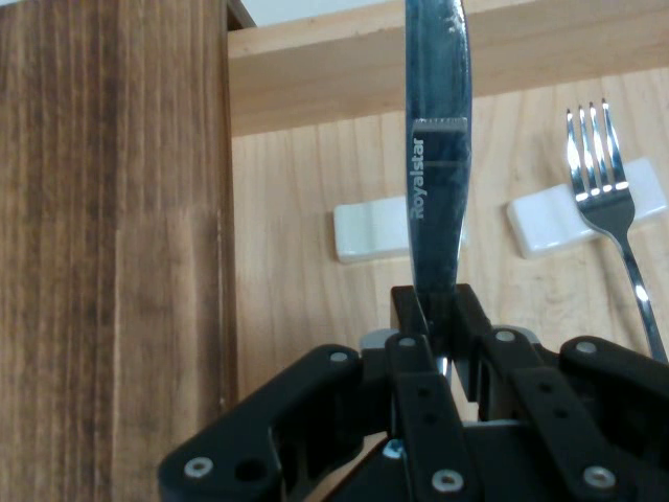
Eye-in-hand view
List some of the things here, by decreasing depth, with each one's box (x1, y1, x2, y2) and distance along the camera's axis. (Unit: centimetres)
1. silver fork: [567, 99, 667, 363]; 32.2 cm
2. dark brown wooden board: [0, 0, 236, 502]; 27.4 cm

